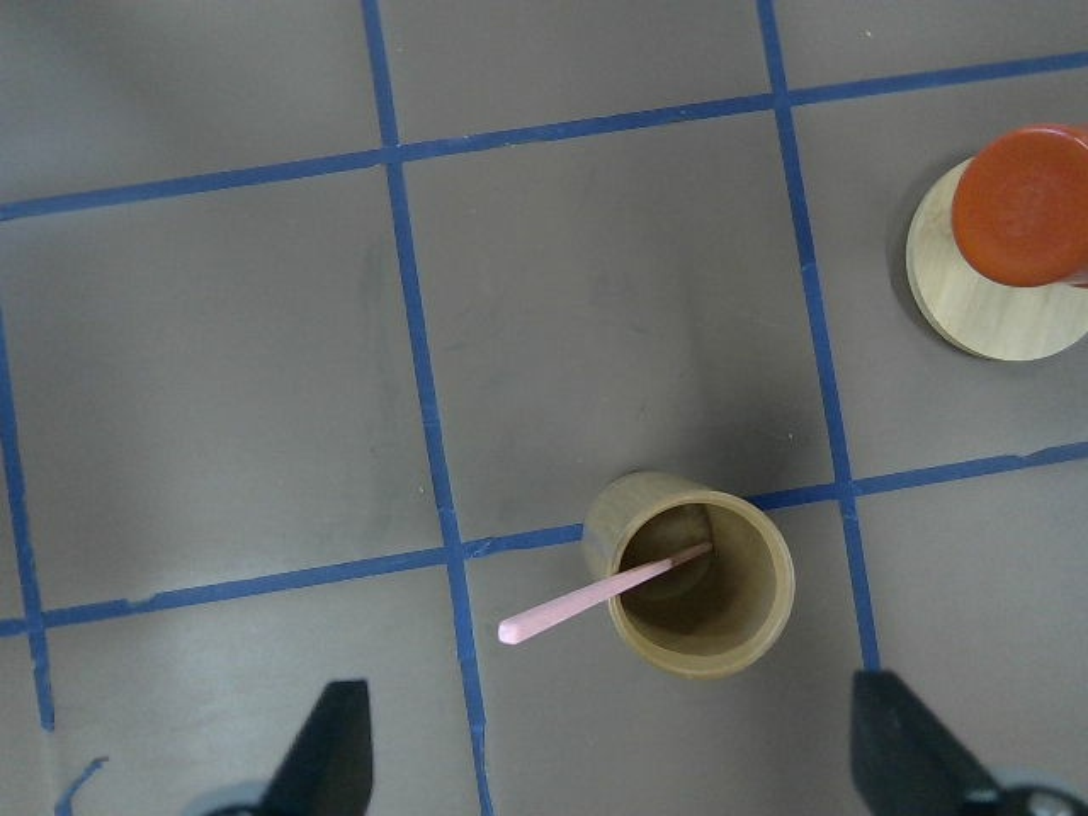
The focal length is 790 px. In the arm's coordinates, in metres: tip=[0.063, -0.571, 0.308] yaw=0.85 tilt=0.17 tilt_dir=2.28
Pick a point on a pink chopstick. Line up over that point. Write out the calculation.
Pink chopstick: at (546, 616)
Spot straight below the gripper: (572, 592)
Offset right in the image ≈ -0.009 m
Offset up in the image ≈ -0.004 m
Image right, in the arm's axes = (cos(yaw), sin(yaw)) = (cos(0.85), sin(0.85)) = (0.660, 0.751)
Image up, in the arm's axes = (-sin(yaw), cos(yaw)) = (-0.751, 0.660)
Move = offset right × image right + offset up × image up = -0.009 × (0.660, 0.751) + (-0.004) × (-0.751, 0.660) = (-0.003, -0.009) m
Target = tip + move = (0.063, -0.571) + (-0.003, -0.009) = (0.060, -0.580) m
Distance to move = √((-0.003)² + (-0.009)²) = 0.009 m
Already lined up (within 0.02 m)? 0.009 < 0.02, so yes
